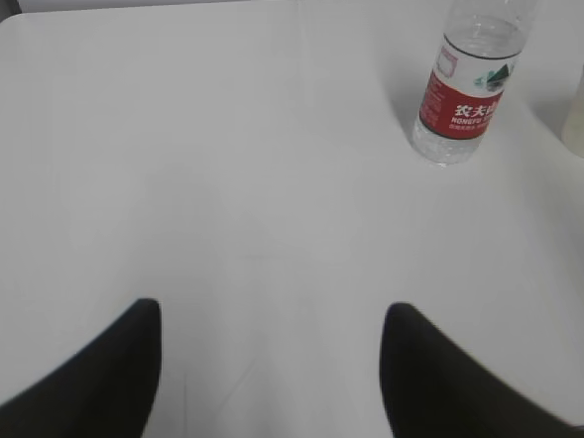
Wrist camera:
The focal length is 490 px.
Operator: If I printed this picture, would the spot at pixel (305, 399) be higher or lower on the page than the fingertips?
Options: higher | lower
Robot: lower
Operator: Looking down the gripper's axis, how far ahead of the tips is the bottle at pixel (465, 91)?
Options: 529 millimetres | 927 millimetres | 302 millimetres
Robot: 302 millimetres
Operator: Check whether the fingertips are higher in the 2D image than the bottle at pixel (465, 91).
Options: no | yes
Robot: no
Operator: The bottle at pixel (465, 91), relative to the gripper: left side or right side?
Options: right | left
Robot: right
